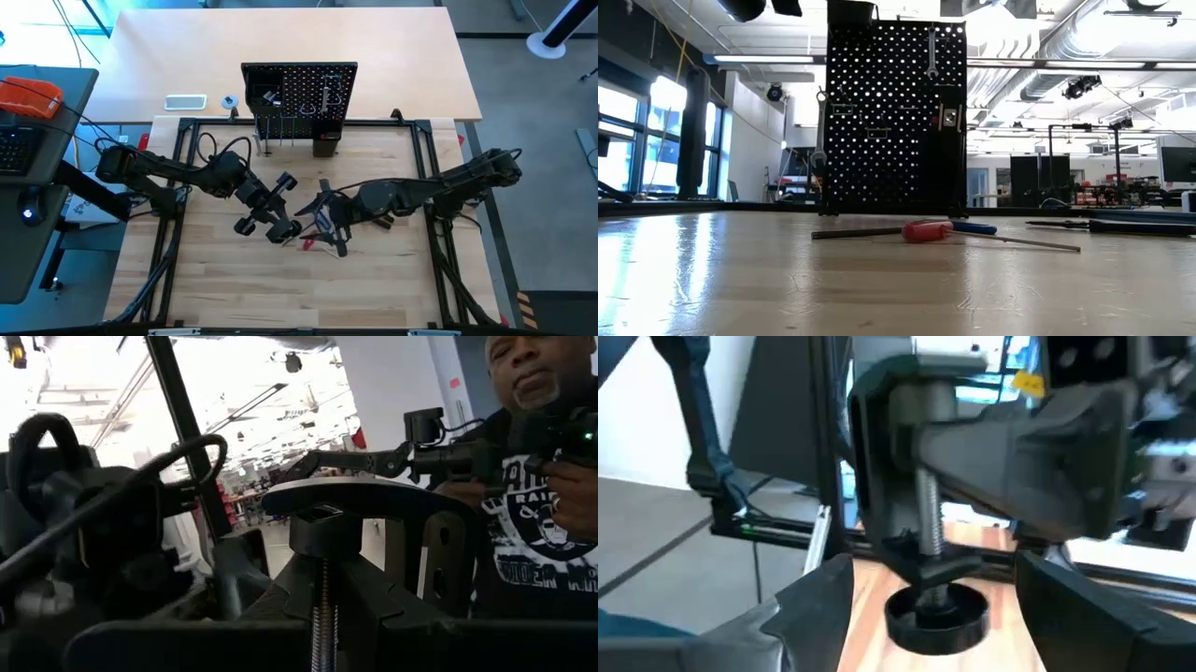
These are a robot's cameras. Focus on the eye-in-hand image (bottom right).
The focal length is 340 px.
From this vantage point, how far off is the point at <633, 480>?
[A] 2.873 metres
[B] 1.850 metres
[A] 2.873 metres

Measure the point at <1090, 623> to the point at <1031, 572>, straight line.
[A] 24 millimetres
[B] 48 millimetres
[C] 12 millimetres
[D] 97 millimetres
[A] 24 millimetres

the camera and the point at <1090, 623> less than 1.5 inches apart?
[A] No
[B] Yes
[A] No

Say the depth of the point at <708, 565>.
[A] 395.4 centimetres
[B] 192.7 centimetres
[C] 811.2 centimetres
[B] 192.7 centimetres

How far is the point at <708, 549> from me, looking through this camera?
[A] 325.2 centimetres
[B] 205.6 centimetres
[B] 205.6 centimetres

